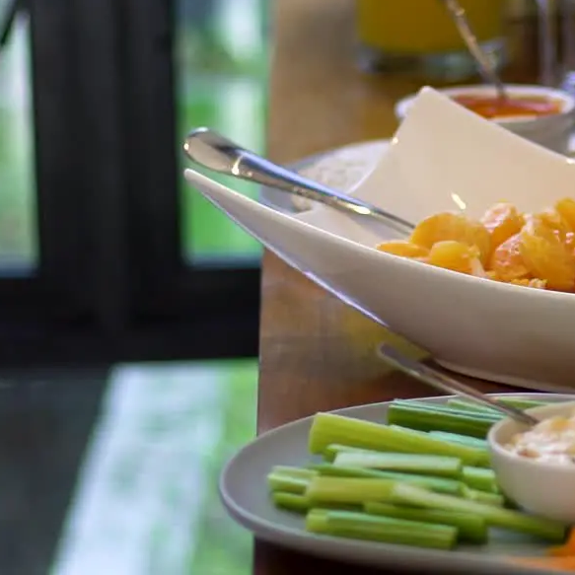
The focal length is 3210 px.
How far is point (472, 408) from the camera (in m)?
1.632
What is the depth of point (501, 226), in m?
1.842
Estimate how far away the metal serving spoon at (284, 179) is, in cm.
195.9
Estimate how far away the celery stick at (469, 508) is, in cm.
150.5
